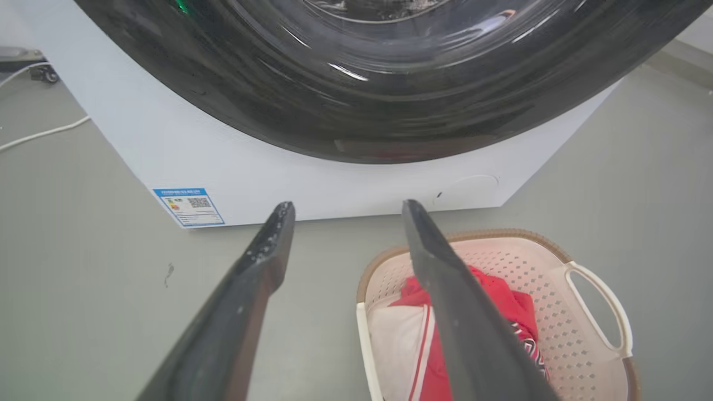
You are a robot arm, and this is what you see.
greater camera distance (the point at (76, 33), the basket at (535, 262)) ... The basket at (535, 262).
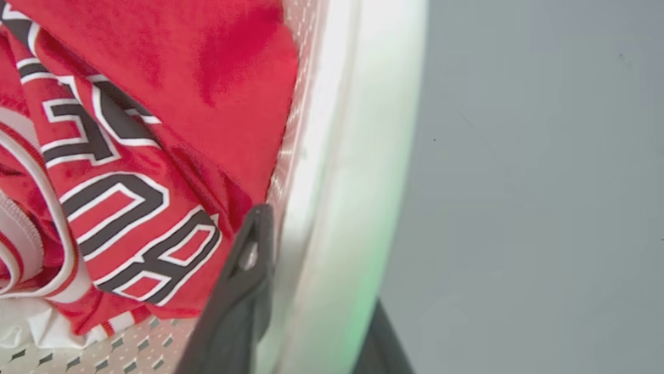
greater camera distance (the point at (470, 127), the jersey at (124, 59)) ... The point at (470, 127).
